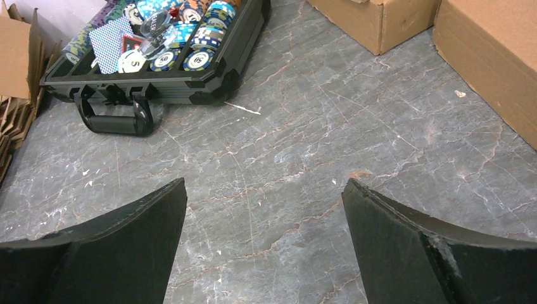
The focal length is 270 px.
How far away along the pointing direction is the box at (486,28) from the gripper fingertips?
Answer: Counting only the direction the gripper points, the box at (486,28) is ahead of the jaw tips by 13.6 cm.
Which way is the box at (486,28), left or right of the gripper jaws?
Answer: To line up with the box at (486,28), the gripper must shift right.
